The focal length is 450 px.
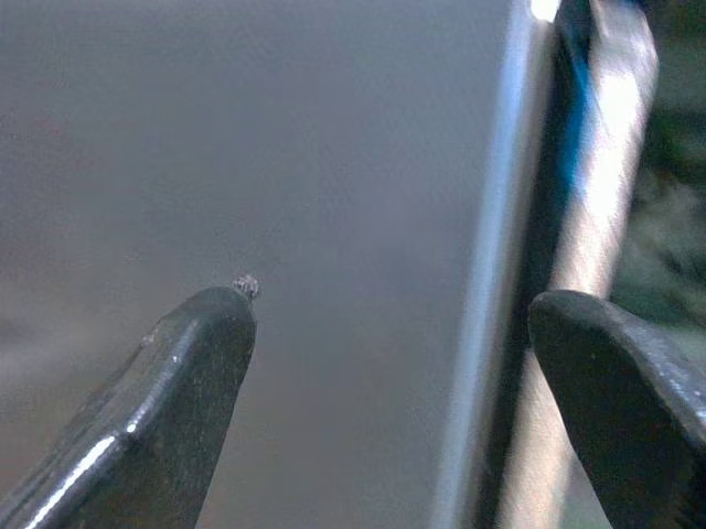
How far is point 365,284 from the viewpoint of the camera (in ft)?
0.651

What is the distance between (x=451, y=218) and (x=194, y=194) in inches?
4.67

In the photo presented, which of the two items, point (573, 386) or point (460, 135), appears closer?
point (573, 386)

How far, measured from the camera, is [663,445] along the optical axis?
2.41 inches

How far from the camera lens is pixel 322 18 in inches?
7.17

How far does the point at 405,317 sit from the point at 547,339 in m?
0.105

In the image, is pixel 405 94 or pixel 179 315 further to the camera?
pixel 405 94

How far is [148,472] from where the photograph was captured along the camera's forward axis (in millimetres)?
59

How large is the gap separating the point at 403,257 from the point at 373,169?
0.039 m

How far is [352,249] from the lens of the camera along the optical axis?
0.198m

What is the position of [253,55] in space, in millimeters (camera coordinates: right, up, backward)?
(-46, 93, -193)

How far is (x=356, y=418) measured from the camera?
0.207 m

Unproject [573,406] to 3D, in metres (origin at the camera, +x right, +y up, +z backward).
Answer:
(0.039, -0.025, -0.084)

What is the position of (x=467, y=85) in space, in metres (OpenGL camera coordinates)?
(0.042, 0.073, -0.176)

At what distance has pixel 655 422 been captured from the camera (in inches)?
2.46

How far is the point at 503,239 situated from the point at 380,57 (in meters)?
0.089

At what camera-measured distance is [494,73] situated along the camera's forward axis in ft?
0.568

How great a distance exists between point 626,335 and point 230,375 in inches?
2.68

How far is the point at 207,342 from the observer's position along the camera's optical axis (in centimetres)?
7.4

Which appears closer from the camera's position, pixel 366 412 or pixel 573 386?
pixel 573 386

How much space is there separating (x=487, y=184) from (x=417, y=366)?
0.271 feet
